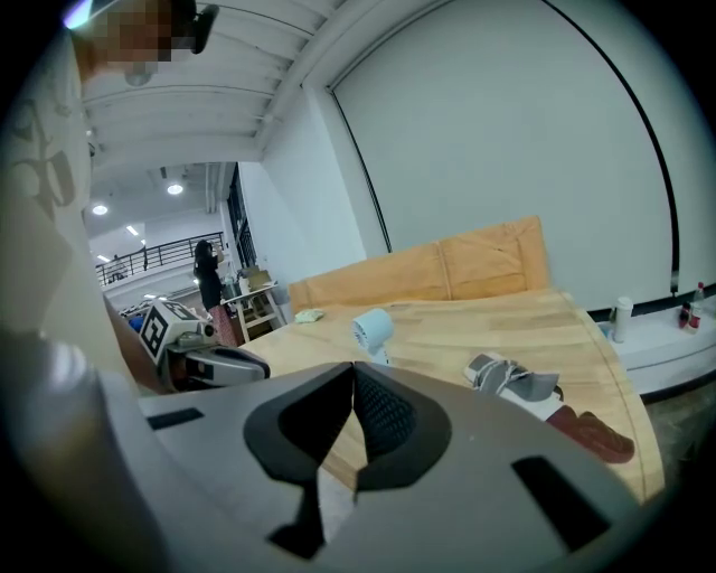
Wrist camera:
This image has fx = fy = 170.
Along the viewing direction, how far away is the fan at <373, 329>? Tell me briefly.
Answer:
It's roughly 264mm from the lens.
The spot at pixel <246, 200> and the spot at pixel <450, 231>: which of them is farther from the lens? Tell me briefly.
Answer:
The spot at pixel <246, 200> is further away.
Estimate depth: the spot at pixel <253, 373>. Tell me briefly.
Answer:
Depth: 159mm.
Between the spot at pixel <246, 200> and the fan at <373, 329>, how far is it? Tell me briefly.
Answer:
Just about 3241mm.
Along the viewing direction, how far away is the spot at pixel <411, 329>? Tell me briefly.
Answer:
About 553mm.
